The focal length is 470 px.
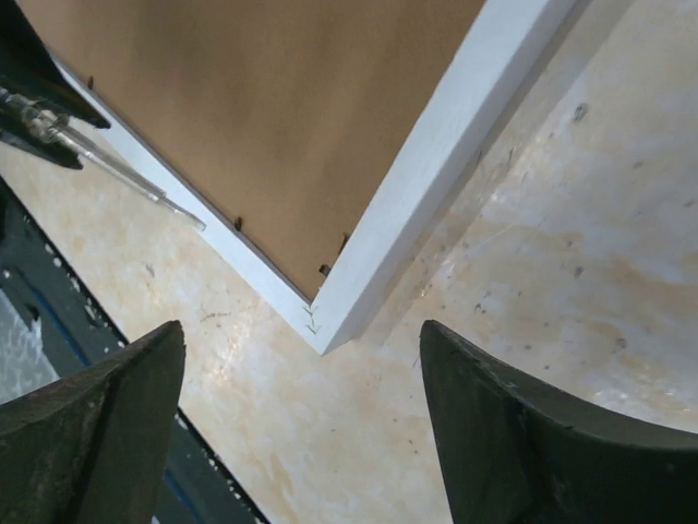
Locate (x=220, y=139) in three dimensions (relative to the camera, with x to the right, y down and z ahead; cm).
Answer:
(-6.6, -6.3, 23.7)

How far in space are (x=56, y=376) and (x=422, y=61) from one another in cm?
45.6

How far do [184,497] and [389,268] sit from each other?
0.283 m

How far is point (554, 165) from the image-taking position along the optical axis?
17.5 cm

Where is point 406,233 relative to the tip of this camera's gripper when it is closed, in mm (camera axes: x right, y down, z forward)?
(37, -33, 43)

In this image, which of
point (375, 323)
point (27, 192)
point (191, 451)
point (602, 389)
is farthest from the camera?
point (27, 192)

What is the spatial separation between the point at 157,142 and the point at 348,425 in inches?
7.59

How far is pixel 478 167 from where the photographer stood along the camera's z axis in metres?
0.190

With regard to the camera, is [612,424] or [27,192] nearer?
[612,424]

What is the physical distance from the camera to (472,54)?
0.158 metres

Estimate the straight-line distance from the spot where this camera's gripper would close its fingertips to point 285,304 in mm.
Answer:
83

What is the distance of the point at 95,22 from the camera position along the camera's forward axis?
0.282m

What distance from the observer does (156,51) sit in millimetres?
254

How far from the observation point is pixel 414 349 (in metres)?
0.224

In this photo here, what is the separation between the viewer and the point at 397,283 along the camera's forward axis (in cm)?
22.1

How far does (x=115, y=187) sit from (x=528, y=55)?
0.945ft

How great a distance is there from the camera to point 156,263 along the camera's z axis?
324 millimetres

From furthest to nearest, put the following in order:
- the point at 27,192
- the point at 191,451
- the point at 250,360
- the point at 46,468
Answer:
1. the point at 27,192
2. the point at 191,451
3. the point at 250,360
4. the point at 46,468

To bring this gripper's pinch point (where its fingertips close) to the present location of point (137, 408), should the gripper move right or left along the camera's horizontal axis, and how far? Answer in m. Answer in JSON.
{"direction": "left", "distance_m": 0.032}

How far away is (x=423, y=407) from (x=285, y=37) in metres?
0.181

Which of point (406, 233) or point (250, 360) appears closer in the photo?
point (406, 233)

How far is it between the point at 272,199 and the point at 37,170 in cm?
29.4

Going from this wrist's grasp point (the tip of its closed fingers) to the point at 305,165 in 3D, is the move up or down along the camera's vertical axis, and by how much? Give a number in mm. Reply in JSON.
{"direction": "up", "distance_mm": 65}

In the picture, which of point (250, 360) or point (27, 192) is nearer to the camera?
point (250, 360)

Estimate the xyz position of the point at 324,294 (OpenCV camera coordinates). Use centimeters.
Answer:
(-1.2, 1.5, 21.4)

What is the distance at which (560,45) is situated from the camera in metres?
0.166

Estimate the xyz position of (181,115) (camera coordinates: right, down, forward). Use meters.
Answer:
(-0.091, -0.080, 0.250)
